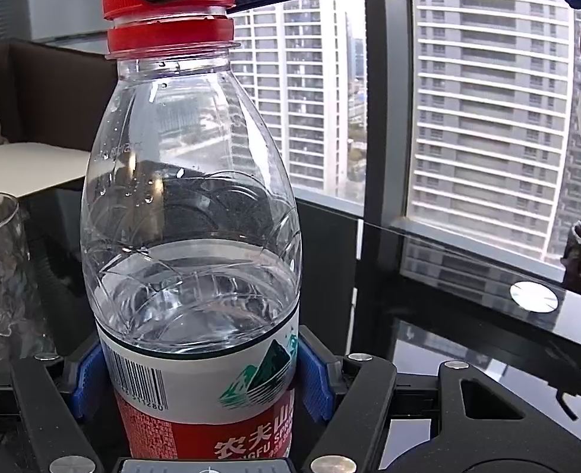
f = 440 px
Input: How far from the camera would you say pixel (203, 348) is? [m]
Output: 0.104
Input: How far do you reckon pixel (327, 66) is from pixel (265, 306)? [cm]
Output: 126.8
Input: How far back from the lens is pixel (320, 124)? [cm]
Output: 137.7
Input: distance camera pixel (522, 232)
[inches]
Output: 44.9
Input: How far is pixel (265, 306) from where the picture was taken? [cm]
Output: 10.9
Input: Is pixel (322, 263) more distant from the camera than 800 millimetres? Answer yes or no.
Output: no
